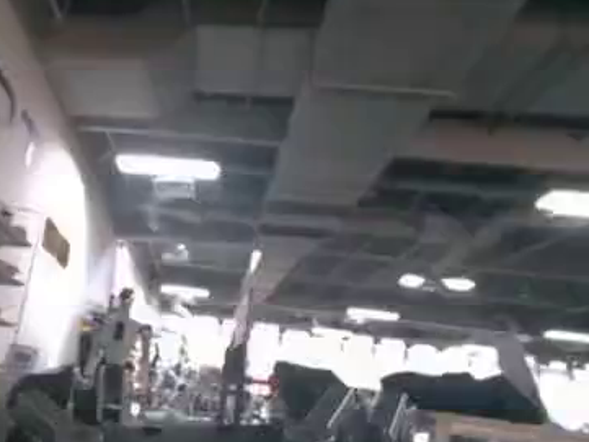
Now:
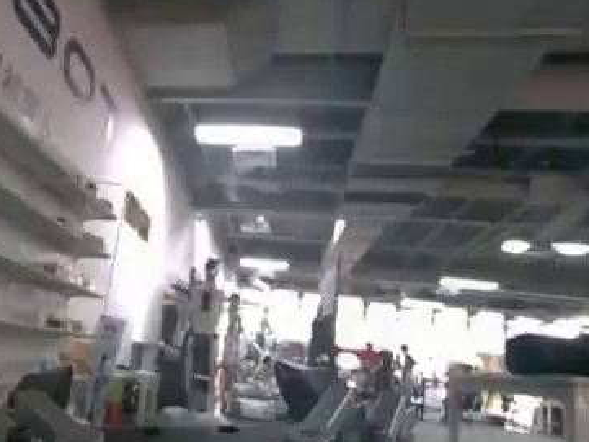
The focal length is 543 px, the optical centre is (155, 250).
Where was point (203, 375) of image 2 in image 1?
[114, 405]
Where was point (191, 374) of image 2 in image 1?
[103, 403]
